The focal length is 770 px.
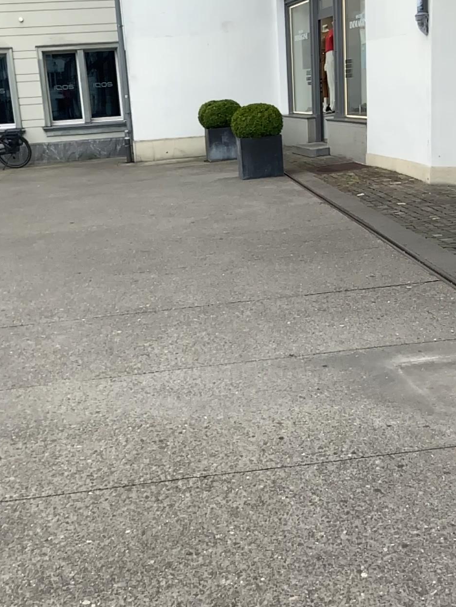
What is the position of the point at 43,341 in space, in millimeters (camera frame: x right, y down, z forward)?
(-1084, 226, 4543)

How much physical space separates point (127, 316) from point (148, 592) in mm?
2800

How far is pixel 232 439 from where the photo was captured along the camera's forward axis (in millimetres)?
3139

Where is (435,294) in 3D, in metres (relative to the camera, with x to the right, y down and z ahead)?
(1.26, -0.05, 4.72)

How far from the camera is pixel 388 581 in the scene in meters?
2.20

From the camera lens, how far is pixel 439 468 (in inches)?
109

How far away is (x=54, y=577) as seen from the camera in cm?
234

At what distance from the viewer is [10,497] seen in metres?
2.80

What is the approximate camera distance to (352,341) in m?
4.09

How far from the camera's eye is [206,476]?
286cm

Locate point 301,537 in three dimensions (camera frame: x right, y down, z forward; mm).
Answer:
(226, 722, 2435)

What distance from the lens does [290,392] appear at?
355 centimetres

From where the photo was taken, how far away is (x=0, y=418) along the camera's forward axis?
351 centimetres
